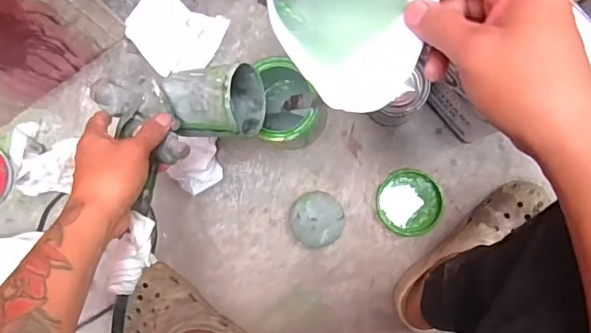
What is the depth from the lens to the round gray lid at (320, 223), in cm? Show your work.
Edges: (317, 190), (317, 248)
Real size across the view ≈ 8.4 cm
Size in the image = 248 - 190 = 58 px
Focal length ≈ 480 px
Depth = focal length · real size / size in the image = 480 · 8.4 / 58 = 69.5 cm
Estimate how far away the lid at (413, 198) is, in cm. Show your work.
Edges: (375, 202), (444, 202)
Real size across the view ≈ 9.9 cm
Size in the image = 444 - 375 = 69 px
Depth = focal length · real size / size in the image = 480 · 9.9 / 69 = 68.9 cm
